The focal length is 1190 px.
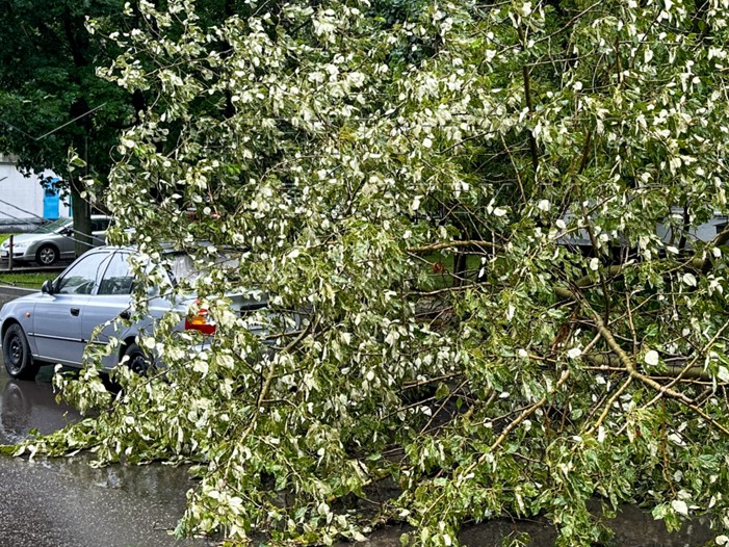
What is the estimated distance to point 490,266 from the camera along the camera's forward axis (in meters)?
7.46

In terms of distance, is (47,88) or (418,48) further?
(47,88)

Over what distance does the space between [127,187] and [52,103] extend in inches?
430

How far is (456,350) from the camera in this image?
730cm

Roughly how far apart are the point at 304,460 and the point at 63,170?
13.9 meters

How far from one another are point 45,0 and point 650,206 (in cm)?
1476

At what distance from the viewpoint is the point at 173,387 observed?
8478mm

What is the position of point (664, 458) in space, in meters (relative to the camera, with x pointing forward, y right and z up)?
(5.95, 1.49, -0.91)

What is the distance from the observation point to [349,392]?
7615mm

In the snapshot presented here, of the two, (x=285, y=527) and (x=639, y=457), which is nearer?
(x=639, y=457)

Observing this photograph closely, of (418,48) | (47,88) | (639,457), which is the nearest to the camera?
(639,457)

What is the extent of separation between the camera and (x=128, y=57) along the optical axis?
31.5ft

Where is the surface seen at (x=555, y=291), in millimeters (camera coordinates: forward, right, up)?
(7082, 1143, -105)

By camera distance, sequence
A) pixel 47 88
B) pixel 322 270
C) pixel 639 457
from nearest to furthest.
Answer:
pixel 639 457
pixel 322 270
pixel 47 88

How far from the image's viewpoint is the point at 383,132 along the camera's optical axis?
7.55 meters

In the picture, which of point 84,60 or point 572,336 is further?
point 84,60

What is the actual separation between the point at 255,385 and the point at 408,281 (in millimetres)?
1280

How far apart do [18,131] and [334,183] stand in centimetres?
1404

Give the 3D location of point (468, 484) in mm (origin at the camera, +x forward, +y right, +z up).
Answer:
(6323, 549, -1092)

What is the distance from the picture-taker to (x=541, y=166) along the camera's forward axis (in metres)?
7.29

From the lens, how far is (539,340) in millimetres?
6772

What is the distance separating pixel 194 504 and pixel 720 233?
3.55 meters

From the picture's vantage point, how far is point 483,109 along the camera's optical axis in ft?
23.6
